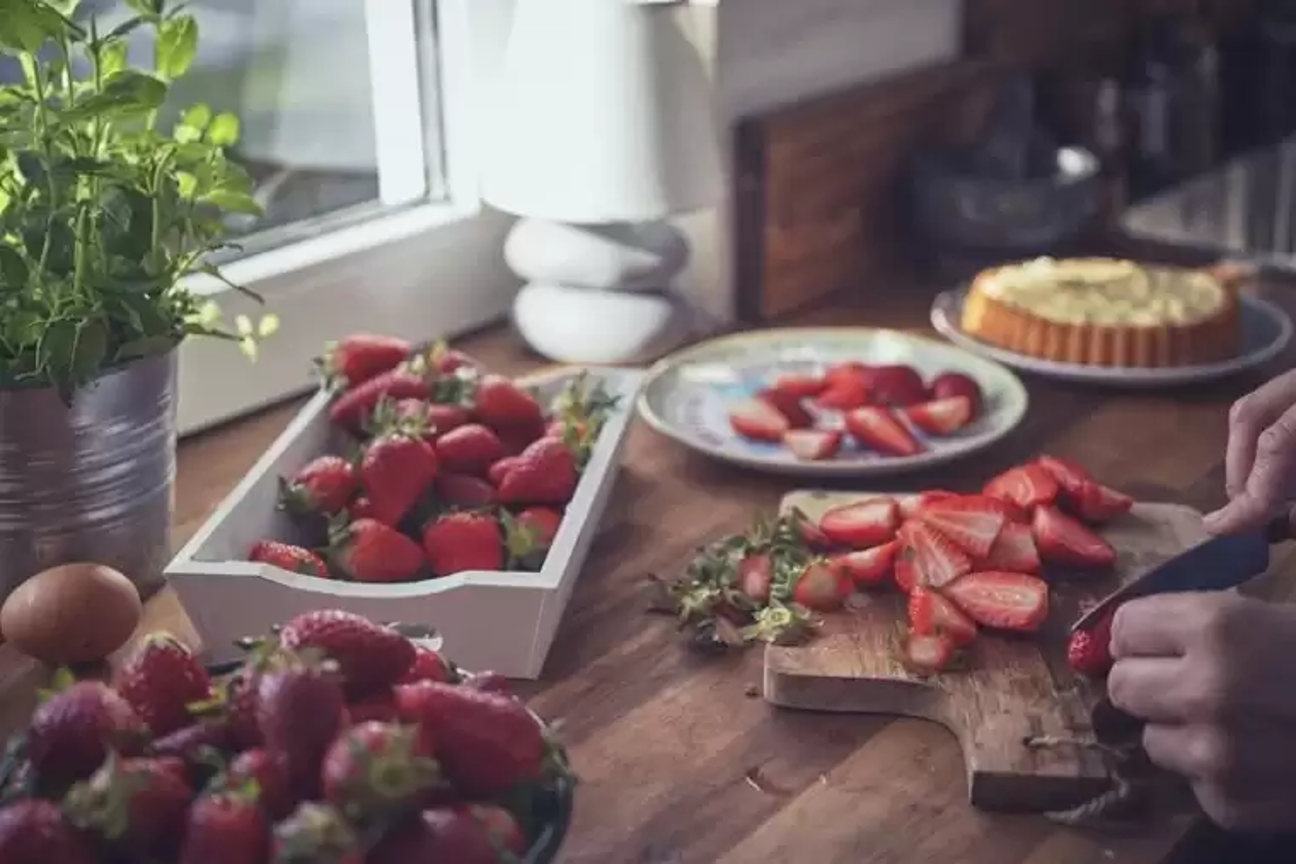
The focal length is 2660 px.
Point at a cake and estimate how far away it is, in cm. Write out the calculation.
Pixel: (1105, 312)
Opposite edges: (966, 305), (1235, 319)
Apparent size = √((1235 − 966)² + (319 − 305)²) = 269 px
True size ≈ 18.4 cm
Depth = focal length × true size / apparent size = 2660 × 18.4 / 269 = 181.9 cm
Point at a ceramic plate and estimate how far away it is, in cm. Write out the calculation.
Pixel: (780, 351)
Opposite edges: (640, 392), (1025, 399)
Apparent size = √((1025 − 640)² + (399 − 392)²) = 385 px
True size ≈ 25.2 cm
Depth = focal length × true size / apparent size = 2660 × 25.2 / 385 = 174.1 cm
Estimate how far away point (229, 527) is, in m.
1.402
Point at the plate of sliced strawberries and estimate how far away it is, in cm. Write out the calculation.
Pixel: (831, 399)
Opposite edges: (640, 396), (1025, 406)
Apparent size = √((1025 − 640)² + (406 − 396)²) = 385 px
True size ≈ 24.5 cm
Depth = focal length × true size / apparent size = 2660 × 24.5 / 385 = 169.3 cm
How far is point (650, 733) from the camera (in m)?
1.335
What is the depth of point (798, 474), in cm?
160.7
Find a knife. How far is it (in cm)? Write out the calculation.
Pixel: (1199, 570)
Opposite edges: (1071, 626), (1293, 534)
Apparent size = √((1293 − 1071)² + (626 − 534)²) = 240 px
True size ≈ 12.6 cm
Depth = focal length × true size / apparent size = 2660 × 12.6 / 240 = 139.7 cm
